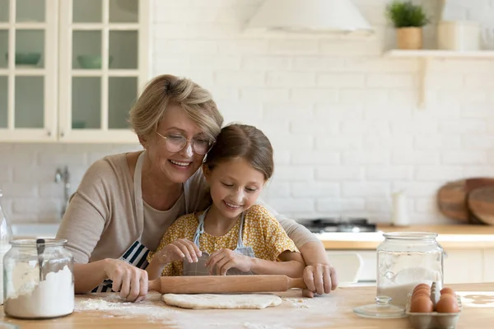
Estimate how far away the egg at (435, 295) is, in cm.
266.6
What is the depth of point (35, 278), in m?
2.726
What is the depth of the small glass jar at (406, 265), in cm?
286.0
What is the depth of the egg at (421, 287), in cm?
271.7
